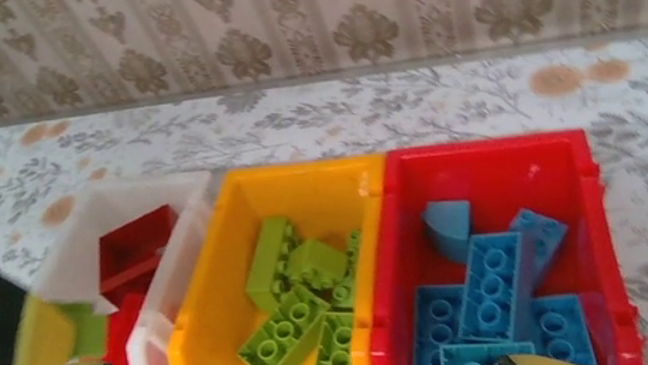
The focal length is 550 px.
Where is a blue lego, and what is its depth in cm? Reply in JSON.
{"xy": [438, 302], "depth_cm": 33.6}
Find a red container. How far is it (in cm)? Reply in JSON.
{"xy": [541, 173], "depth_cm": 34.1}
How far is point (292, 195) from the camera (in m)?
0.400
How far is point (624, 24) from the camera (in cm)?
49.2
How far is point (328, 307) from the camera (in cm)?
36.8
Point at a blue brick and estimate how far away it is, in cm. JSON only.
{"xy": [500, 258], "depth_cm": 32.3}
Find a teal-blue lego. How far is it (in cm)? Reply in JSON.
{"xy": [446, 217], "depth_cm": 36.7}
